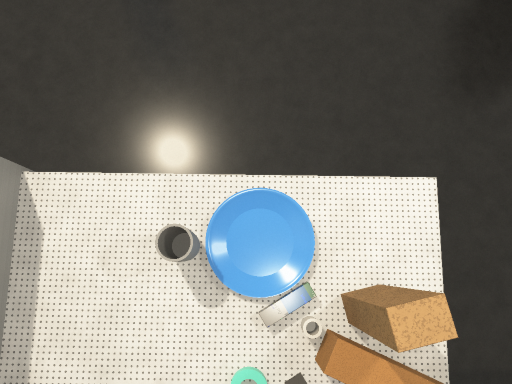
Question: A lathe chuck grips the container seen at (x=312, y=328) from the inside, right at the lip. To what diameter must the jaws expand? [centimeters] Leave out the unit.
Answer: 2

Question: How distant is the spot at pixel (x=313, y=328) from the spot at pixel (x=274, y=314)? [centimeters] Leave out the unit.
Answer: 7

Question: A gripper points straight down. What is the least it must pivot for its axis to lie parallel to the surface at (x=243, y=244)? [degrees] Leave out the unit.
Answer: 90

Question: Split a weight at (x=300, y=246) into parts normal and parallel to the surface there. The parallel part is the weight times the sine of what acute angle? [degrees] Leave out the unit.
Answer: 22

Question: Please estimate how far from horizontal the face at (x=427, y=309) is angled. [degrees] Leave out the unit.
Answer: 0

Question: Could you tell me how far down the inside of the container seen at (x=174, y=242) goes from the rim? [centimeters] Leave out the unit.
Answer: 10

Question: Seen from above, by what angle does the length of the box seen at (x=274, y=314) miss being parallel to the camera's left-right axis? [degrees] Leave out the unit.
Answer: 31

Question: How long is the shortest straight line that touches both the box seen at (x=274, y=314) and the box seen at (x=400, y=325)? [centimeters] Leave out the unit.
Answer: 4

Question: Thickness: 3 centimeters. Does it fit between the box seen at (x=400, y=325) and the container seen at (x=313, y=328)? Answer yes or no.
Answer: Yes.

